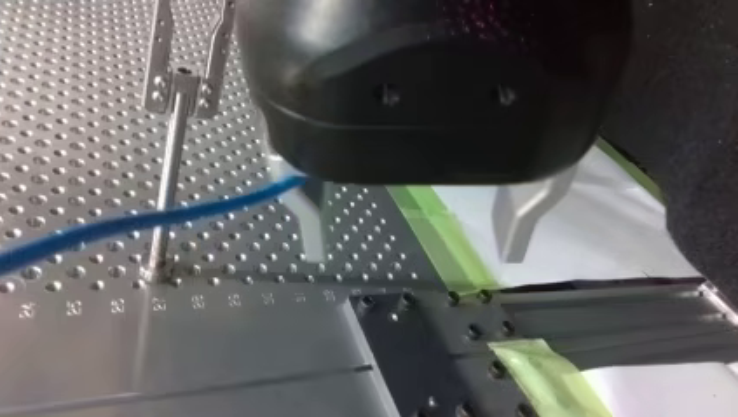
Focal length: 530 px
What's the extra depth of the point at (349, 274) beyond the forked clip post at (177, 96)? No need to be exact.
Subtracting the depth of the forked clip post at (177, 96) from that of the point at (349, 274) gives 12 centimetres.

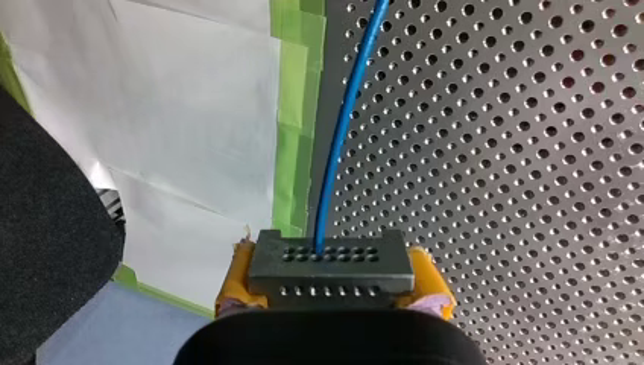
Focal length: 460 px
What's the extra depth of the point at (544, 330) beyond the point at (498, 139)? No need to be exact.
Subtracting the depth of the point at (498, 139) from that of the point at (544, 330) gives 9 centimetres.

